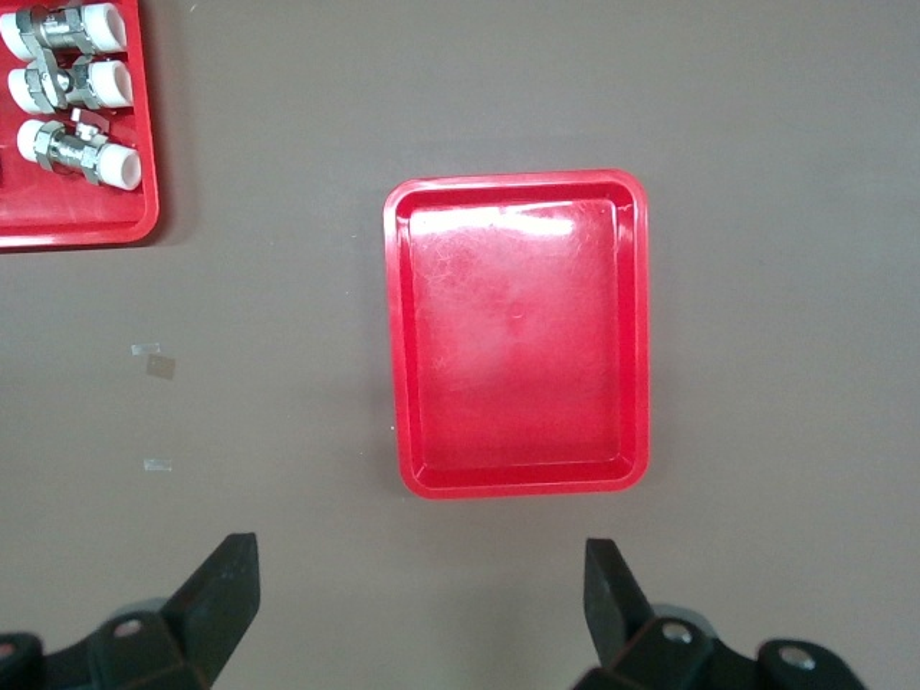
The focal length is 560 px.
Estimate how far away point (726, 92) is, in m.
0.566
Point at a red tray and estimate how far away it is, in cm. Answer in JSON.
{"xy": [519, 272], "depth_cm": 59.0}
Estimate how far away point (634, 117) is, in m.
0.570
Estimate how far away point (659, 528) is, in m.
0.626
